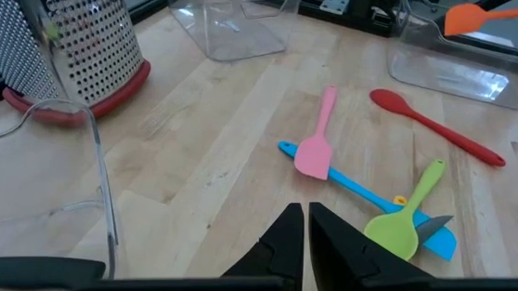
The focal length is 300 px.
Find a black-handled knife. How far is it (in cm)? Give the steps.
Position in the image: (5, 272)
Endpoints: (40, 257), (40, 288)
Apparent size = 288 - 257 = 31 px
True size ≈ 2.3 cm
Distance = focal length · true size / apparent size = 300 · 2.3 / 31 = 22.3 cm
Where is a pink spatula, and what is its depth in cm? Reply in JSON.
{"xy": [314, 152], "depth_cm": 33.4}
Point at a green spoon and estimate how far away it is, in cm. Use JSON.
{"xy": [390, 231], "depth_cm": 25.8}
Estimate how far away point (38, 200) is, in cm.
26.8
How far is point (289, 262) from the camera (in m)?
0.064
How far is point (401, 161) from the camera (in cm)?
36.5
